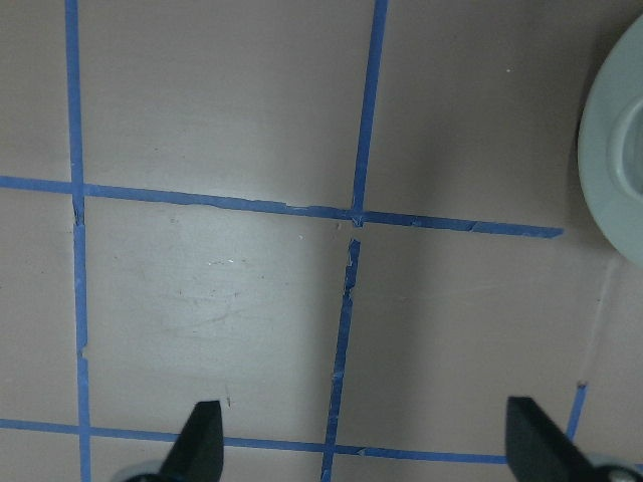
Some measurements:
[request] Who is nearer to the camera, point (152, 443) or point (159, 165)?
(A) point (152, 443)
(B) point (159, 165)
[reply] (B)
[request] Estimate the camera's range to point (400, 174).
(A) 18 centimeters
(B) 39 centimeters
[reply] (B)
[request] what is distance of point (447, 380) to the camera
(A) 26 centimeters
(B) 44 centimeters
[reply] (B)
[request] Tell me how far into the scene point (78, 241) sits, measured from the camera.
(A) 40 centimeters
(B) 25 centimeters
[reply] (A)
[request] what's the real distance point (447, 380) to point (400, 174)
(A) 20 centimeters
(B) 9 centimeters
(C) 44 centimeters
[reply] (A)
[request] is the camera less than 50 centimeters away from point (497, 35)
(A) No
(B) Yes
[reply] (B)
